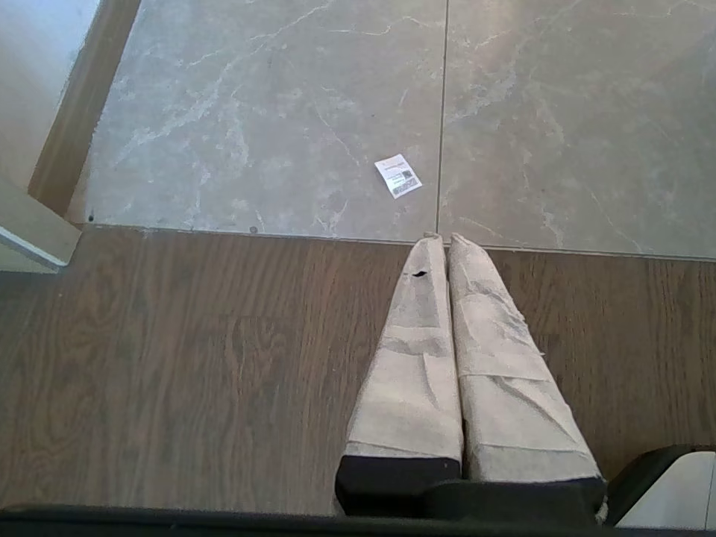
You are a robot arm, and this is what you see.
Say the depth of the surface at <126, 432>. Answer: 66.9 cm
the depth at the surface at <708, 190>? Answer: 71.9 cm
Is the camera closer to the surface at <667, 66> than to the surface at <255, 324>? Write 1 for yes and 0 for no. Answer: 0
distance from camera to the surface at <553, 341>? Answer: 66.0 cm
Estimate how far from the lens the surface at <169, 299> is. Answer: 73.2 cm
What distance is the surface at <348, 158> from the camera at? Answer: 80.5 cm
